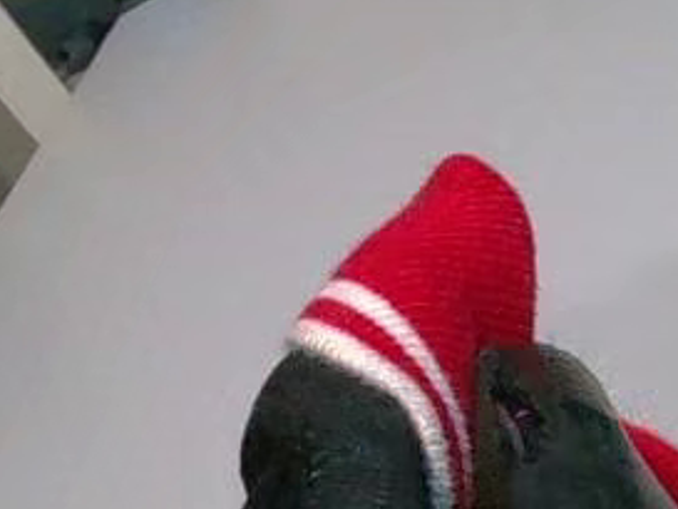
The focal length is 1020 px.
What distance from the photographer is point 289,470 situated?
6.7 cm

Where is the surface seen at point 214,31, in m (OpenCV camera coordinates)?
(-0.099, -0.177, 0.806)

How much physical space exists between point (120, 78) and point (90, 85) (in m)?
0.040

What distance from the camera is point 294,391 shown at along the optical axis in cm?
7.5

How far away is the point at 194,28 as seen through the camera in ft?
2.726

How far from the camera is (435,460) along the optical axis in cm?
7.1

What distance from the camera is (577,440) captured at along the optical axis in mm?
70

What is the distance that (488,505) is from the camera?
7.0cm

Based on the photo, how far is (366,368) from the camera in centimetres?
7.4

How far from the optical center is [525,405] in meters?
0.074

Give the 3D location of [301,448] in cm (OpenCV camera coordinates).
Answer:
(-0.3, 1.3, 6.8)

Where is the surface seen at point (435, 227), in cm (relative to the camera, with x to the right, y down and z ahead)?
(0.9, -0.2, 9.2)

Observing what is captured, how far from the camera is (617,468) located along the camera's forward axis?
6.8 centimetres
